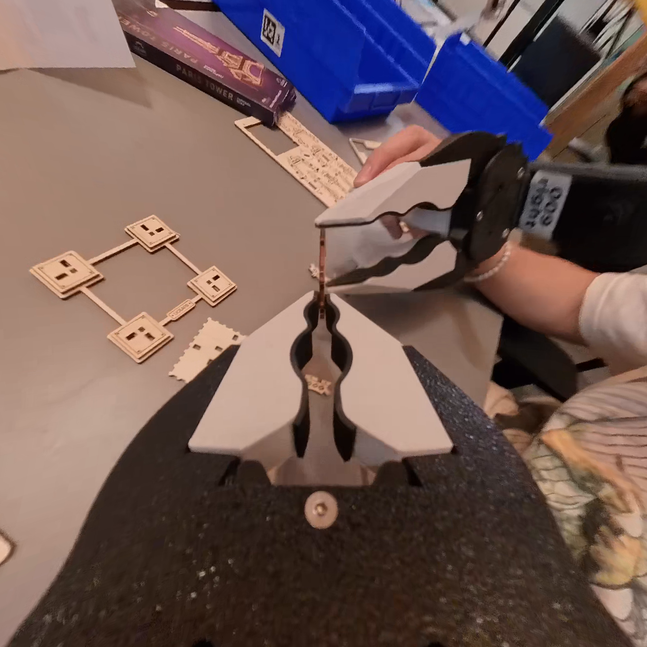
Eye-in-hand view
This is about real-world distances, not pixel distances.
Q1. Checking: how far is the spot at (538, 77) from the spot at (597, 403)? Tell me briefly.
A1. Around 1005mm, point to point.

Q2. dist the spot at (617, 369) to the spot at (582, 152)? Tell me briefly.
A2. Best guess: 1278mm.

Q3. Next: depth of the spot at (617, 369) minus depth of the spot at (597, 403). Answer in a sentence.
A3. It's 80mm deeper.

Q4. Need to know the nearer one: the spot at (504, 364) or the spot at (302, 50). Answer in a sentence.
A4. It's the spot at (302, 50).

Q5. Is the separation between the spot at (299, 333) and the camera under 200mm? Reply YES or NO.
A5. YES

